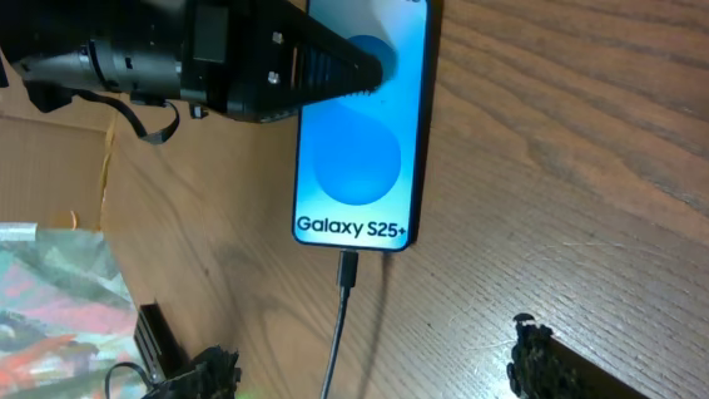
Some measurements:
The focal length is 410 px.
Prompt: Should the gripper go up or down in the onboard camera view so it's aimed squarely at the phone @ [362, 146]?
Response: That's a move up.

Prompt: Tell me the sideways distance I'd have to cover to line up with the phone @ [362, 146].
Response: Maybe 0.2 cm right.

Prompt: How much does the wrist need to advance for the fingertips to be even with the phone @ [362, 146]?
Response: Around 17.0 cm to go.

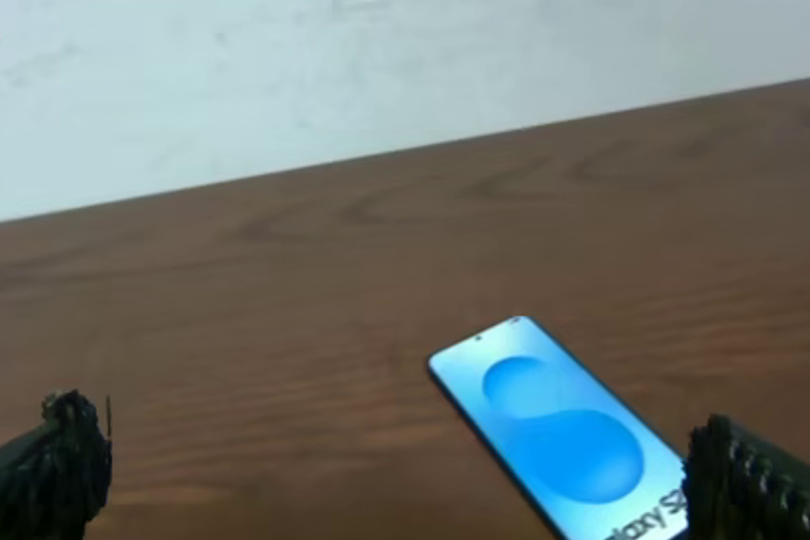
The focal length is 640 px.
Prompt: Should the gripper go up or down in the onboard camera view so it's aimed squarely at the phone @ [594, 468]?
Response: That's a move down.

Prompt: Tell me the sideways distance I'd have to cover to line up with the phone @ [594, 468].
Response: Maybe 9.4 cm right.

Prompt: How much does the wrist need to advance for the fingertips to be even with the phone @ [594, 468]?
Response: Around 15.4 cm to go.

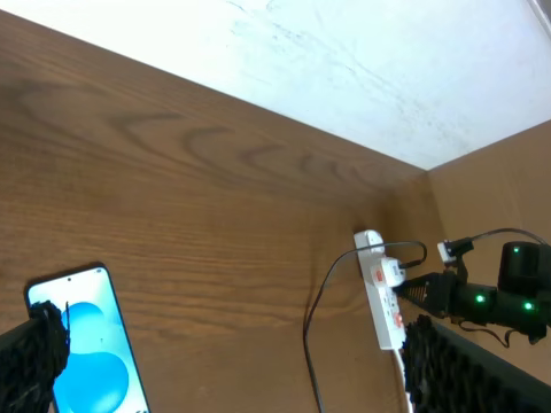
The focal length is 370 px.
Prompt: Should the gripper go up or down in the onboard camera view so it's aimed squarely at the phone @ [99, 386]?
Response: That's a move down.

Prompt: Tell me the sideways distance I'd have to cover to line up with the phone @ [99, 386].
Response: Maybe 12.3 cm left.

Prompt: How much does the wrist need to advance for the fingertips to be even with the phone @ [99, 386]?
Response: Around 15.4 cm to go.

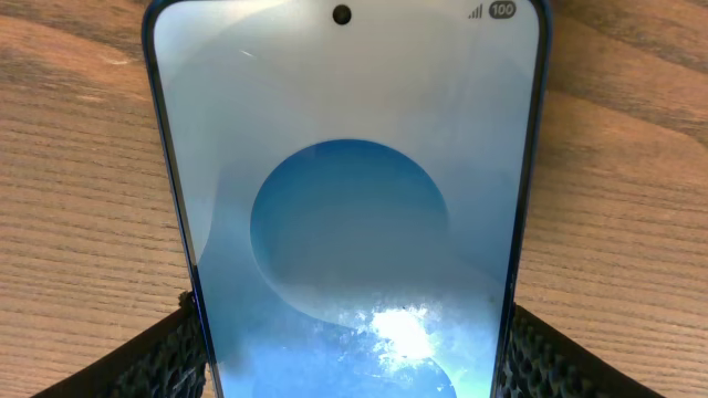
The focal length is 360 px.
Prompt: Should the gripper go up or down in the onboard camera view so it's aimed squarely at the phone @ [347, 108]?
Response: That's a move up.

